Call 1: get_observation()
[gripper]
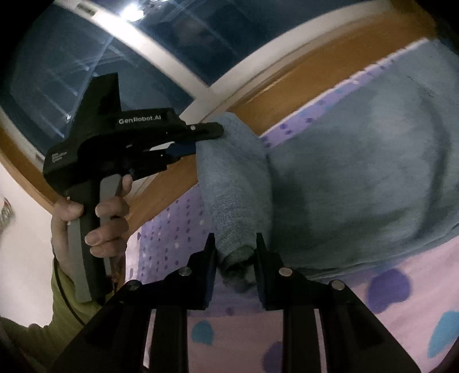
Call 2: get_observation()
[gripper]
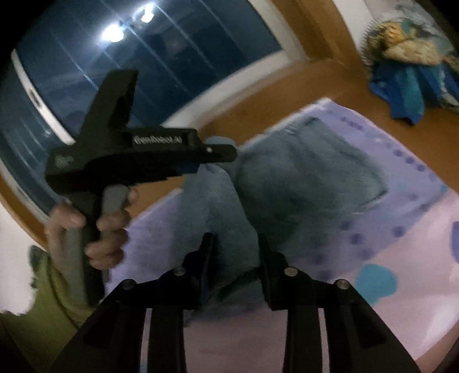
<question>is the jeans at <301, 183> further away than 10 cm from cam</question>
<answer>yes</answer>
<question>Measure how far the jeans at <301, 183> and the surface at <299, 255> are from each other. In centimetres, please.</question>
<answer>As the crow flies, the jeans at <301, 183> to the surface at <299, 255> is 7.9 cm.</answer>
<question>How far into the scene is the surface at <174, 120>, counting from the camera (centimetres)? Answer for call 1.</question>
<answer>The distance from the camera to the surface at <174, 120> comes out to 13.7 cm.</answer>
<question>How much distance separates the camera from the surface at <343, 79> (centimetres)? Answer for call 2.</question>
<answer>The depth of the surface at <343, 79> is 28.5 cm.</answer>
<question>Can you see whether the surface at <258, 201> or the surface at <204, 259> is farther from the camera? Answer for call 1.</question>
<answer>Comparing the surface at <258, 201> with the surface at <204, 259>, the object at greater depth is the surface at <258, 201>.</answer>
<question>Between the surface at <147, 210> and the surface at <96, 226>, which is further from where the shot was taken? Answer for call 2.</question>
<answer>Ranking the surface at <96, 226> and the surface at <147, 210> by depth, the farther comes out as the surface at <147, 210>.</answer>
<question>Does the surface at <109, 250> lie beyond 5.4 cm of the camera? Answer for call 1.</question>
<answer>yes</answer>
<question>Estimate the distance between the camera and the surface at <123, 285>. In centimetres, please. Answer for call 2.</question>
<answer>The surface at <123, 285> is at a depth of 6.5 cm.</answer>
